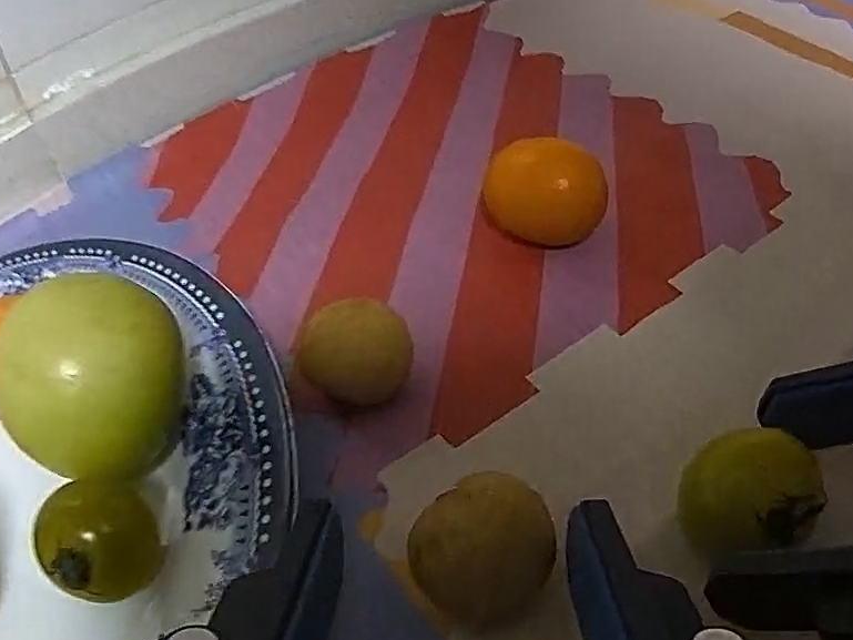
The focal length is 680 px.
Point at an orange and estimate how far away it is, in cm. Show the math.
Position in the image: (545, 193)
Endpoints: (487, 172), (606, 209)
Size in pixels = sqrt((606 - 487)**2 + (209 - 172)**2) = 125 px
Actual size ~ 3.5 cm
Distance from the camera = focal length * actual size / size in pixels = 680 * 3.5 / 125 = 19.0 cm
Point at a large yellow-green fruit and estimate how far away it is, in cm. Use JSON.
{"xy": [88, 354], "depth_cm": 12.8}
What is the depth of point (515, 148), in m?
0.19
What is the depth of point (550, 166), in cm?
18.2
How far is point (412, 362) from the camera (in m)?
0.16
